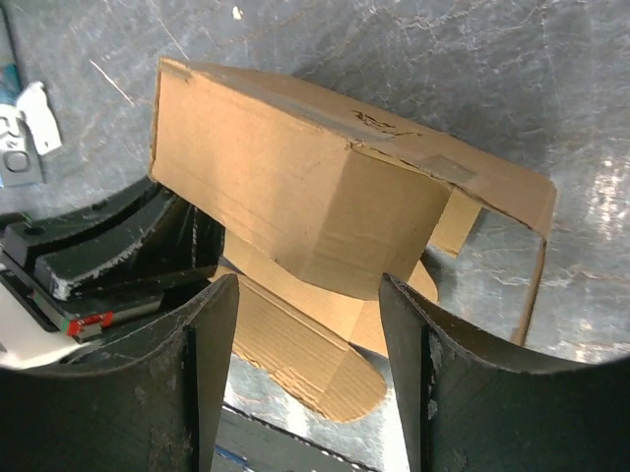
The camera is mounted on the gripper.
### Find the depth of the spot at x=560, y=341. In cm, please.
20.9

### Which one is closer to the lens, the spot at x=114, y=22 or the spot at x=342, y=335, in this image?
spot at x=342, y=335

### For this image, determine the depth of the spot at x=566, y=253. In cm, please.
19.7

### For the log: distance between the spot at x=566, y=253 and the spot at x=119, y=441 in cm?
21.3

### quick check: the spot at x=275, y=362 or the spot at x=119, y=441 closer to cam?
spot at x=119, y=441

